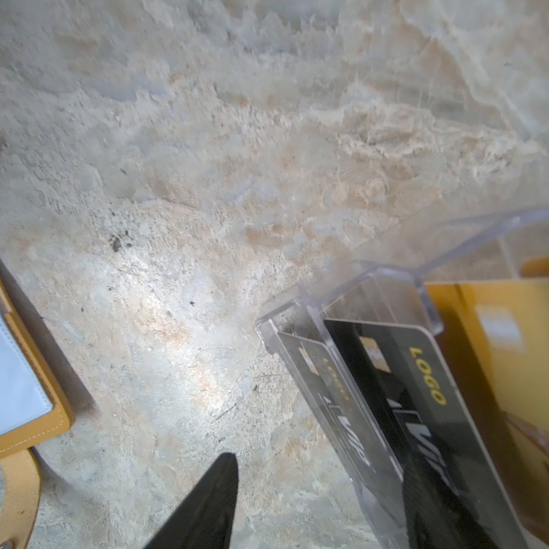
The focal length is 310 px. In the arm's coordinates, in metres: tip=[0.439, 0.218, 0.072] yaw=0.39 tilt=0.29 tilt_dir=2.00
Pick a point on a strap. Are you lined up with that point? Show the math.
Strap: at (16, 519)
Where the gripper would land: (318, 388)
Gap right in the picture ≈ -0.157 m
Gap up in the picture ≈ -0.073 m
Picture right, in the arm's axes = (cos(yaw), sin(yaw)) = (cos(0.39), sin(0.39)) = (0.925, 0.380)
Picture up, in the arm's axes = (-sin(yaw), cos(yaw)) = (-0.380, 0.925)
Move = gap right · picture right + gap up · picture up = -0.157 · (0.925, 0.380) + (-0.073) · (-0.380, 0.925) = (-0.117, -0.127) m
Target = tip + move = (0.439, 0.218) + (-0.117, -0.127) = (0.322, 0.091) m
Length of the move = √((-0.117)² + (-0.127)²) = 0.173 m
Lined up (within 0.02 m)? 0.173 ≥ 0.02, so no
